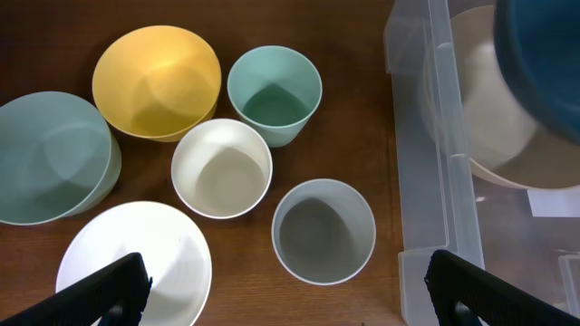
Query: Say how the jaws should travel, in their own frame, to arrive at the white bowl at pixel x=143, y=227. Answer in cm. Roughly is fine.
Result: left 14 cm, down 10 cm and forward 14 cm
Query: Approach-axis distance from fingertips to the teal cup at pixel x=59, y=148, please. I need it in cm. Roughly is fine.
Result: 20 cm
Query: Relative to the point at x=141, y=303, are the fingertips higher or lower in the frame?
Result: higher
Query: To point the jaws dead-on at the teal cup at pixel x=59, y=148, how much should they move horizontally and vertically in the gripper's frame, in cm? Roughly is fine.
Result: left 24 cm and down 4 cm
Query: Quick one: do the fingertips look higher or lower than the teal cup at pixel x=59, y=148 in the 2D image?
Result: lower
